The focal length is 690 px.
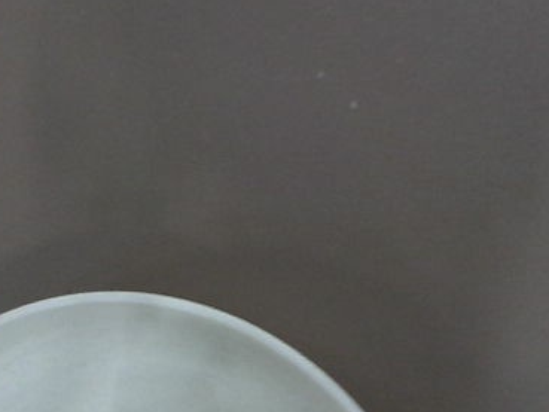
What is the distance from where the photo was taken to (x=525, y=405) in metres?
0.215

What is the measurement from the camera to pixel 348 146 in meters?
0.218

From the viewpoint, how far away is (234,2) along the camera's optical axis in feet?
0.723

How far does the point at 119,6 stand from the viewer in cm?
22.7

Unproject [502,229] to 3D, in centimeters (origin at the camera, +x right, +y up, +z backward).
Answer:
(7.0, -0.7, -21.2)

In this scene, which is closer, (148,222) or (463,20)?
(463,20)

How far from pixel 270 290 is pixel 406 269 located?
0.045m

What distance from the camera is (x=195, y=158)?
0.746 ft

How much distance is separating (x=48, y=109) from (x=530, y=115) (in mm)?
158

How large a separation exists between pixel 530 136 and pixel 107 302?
0.456ft

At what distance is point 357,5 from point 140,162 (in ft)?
0.290

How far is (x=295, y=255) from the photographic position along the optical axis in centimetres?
22.4

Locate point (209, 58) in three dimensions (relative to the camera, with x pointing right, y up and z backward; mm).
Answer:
(-22, 48, -224)

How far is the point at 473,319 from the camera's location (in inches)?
8.50

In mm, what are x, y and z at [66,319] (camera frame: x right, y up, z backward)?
(-66, -36, -223)

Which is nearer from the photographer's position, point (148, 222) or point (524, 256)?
point (524, 256)

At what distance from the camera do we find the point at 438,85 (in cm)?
21.1

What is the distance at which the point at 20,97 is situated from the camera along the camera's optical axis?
0.237m

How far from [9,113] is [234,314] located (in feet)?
0.340

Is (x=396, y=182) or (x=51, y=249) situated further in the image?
(x=51, y=249)
